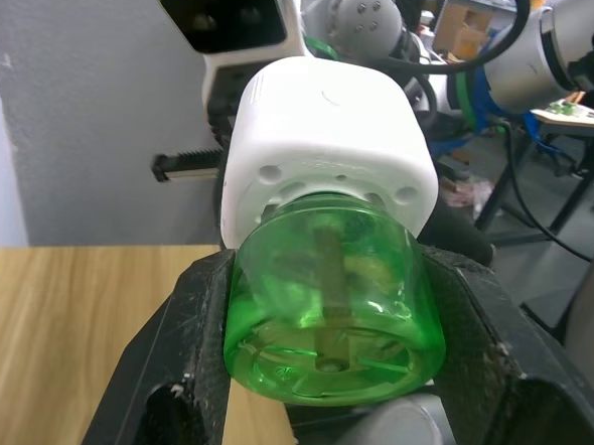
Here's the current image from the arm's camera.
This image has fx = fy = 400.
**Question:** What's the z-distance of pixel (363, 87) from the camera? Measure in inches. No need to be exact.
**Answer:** 4

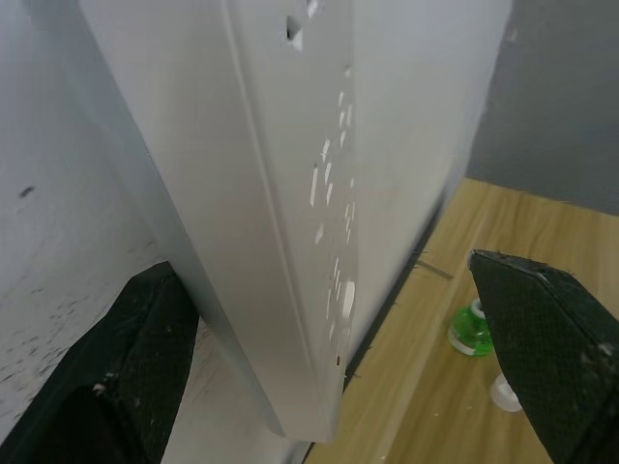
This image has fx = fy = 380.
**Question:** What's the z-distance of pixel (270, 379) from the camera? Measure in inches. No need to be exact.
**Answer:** 4

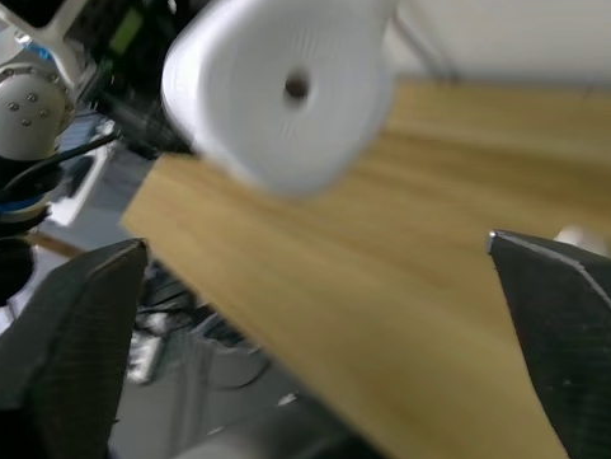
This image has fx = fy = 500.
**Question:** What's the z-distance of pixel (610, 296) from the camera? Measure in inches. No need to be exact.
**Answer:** 3

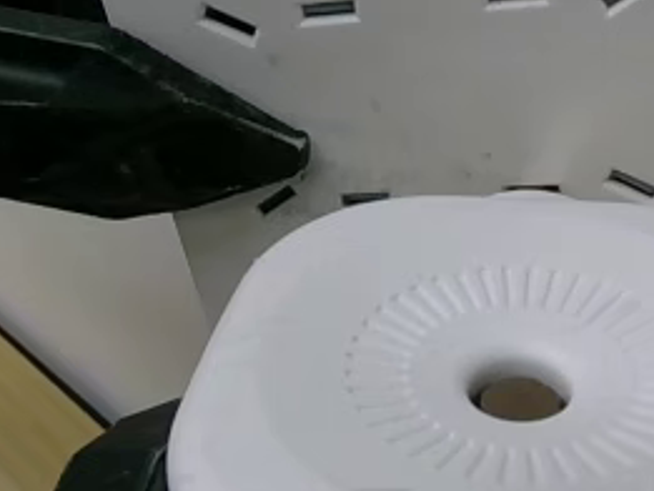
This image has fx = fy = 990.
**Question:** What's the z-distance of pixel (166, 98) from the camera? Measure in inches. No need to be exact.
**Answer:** 5

